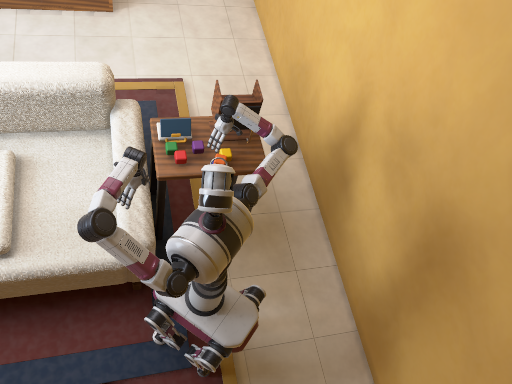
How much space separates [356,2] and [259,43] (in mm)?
1671

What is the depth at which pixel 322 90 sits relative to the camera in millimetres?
3219

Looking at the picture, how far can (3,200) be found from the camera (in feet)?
7.795

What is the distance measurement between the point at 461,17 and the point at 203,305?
5.486ft

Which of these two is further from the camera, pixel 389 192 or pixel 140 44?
pixel 140 44

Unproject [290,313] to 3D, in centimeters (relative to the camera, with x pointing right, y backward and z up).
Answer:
(21.8, -295.1, -76.7)

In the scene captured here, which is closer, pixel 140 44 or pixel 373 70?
pixel 373 70

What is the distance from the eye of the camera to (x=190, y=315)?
7.416 ft

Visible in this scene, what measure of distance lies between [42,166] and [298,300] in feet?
5.694

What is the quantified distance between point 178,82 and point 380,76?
181.3cm

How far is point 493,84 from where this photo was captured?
5.806 ft

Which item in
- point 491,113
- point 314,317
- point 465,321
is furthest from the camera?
point 314,317

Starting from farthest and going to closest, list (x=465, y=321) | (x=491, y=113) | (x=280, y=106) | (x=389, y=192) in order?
1. (x=280, y=106)
2. (x=389, y=192)
3. (x=465, y=321)
4. (x=491, y=113)

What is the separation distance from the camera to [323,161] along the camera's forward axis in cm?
328.9

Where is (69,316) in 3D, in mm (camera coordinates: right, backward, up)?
(-1053, -2638, -703)

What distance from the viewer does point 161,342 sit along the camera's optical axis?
262.9cm

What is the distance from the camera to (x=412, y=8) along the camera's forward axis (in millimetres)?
2205

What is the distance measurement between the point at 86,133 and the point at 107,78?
400 mm

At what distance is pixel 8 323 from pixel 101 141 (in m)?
1.130

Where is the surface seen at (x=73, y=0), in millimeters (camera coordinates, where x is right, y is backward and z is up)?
(-1526, -3909, 1601)

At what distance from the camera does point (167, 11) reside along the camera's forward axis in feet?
13.882

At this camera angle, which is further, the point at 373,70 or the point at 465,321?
the point at 373,70

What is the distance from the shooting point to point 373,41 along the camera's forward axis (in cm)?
255.1
